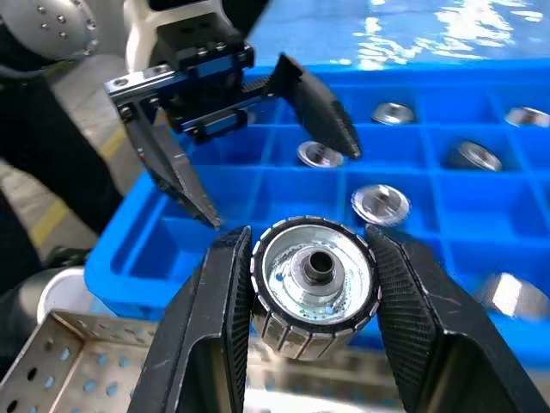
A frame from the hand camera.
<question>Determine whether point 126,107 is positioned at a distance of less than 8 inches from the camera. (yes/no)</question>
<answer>Yes</answer>
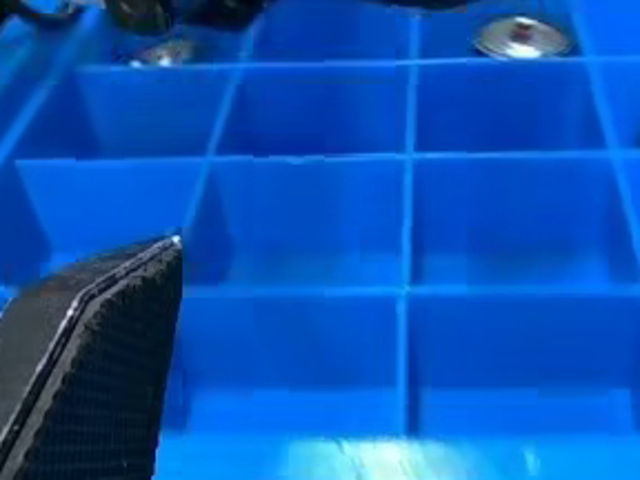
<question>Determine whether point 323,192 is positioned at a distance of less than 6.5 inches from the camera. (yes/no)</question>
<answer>No</answer>
